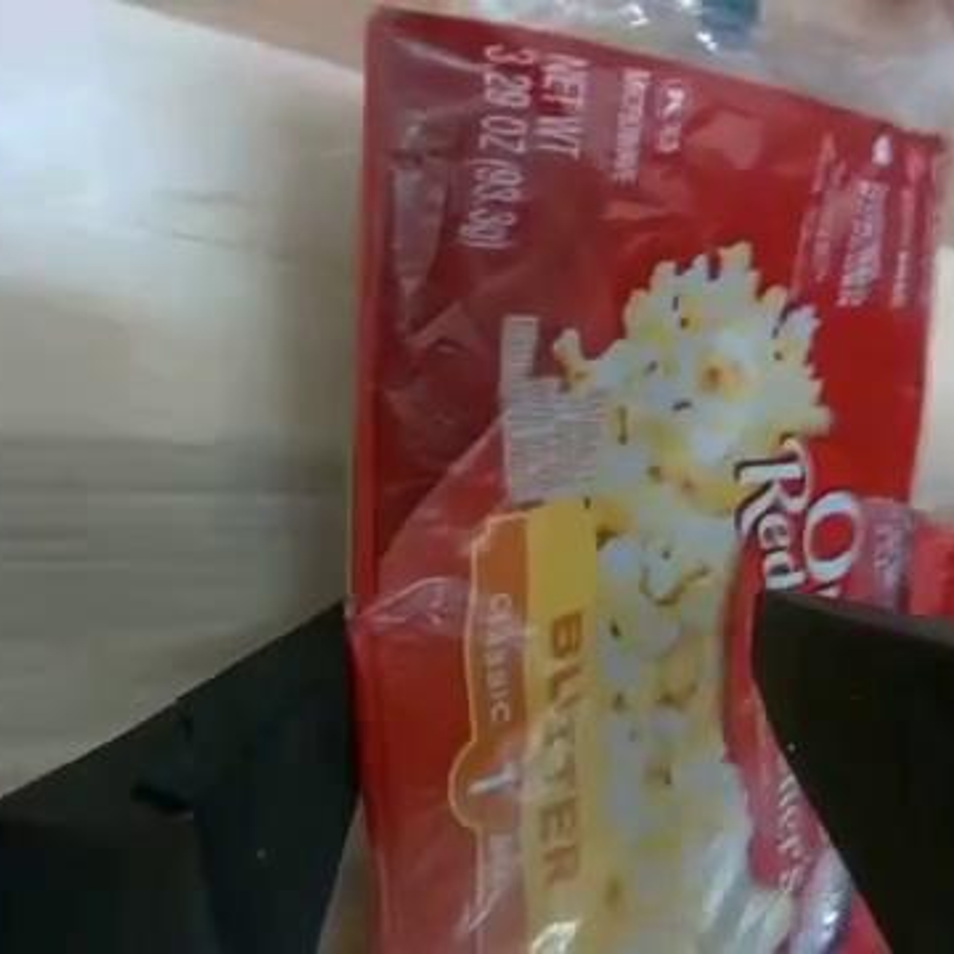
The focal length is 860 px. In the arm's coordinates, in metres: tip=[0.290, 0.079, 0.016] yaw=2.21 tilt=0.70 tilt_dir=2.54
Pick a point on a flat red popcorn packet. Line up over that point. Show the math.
Flat red popcorn packet: at (642, 504)
Going straight down, the gripper lands at: (555, 634)
Offset right in the picture ~ 0.003 m
Offset up in the picture ~ 0.018 m
Picture right, in the arm's axes = (cos(yaw), sin(yaw)) = (cos(2.21), sin(2.21)) = (-0.597, 0.803)
Picture up, in the arm's axes = (-sin(yaw), cos(yaw)) = (-0.803, -0.597)
Move = offset right * picture right + offset up * picture up = 0.003 * (-0.597, 0.803) + 0.018 * (-0.803, -0.597) = (-0.016, -0.008) m
New position = tip + move = (0.290, 0.079) + (-0.016, -0.008) = (0.274, 0.071) m
Distance to move = sqrt((-0.016)**2 + (-0.008)**2) = 0.018 m
Lined up already (within 0.02 m)? 0.018 < 0.02, so yes
